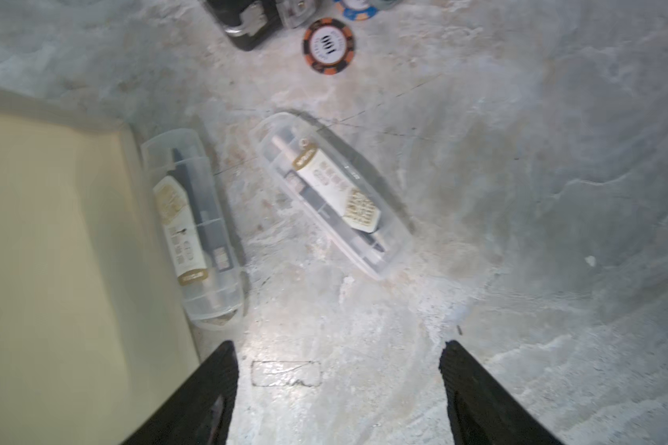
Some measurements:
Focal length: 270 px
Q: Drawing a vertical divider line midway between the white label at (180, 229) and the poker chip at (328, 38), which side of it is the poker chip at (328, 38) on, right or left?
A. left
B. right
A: B.
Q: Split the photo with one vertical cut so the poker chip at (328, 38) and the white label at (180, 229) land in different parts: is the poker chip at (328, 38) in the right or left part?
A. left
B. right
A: B.
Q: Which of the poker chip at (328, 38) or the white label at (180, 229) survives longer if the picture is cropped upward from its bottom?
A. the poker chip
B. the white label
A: A.
